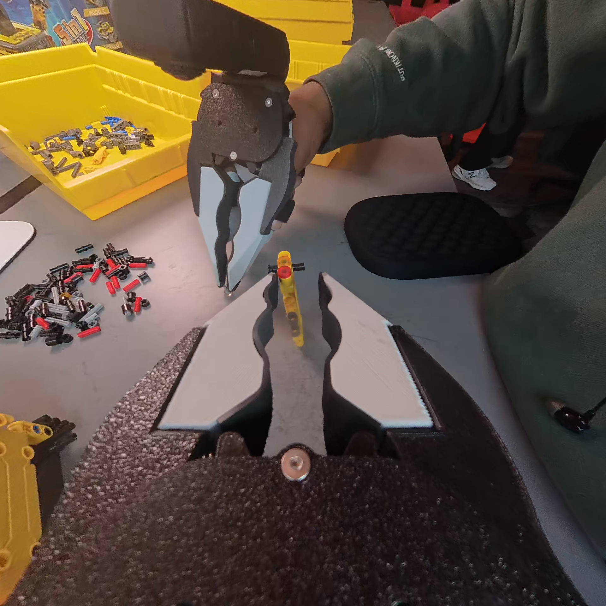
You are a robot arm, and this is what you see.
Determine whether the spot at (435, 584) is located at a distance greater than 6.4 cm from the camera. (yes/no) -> no
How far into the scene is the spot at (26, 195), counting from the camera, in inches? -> 13.4 in
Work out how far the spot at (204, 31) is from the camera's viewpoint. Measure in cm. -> 11.6 cm
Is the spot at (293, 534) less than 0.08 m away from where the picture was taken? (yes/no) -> yes
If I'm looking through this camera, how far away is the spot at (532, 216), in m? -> 1.545 m
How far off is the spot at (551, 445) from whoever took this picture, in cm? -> 16.1 cm
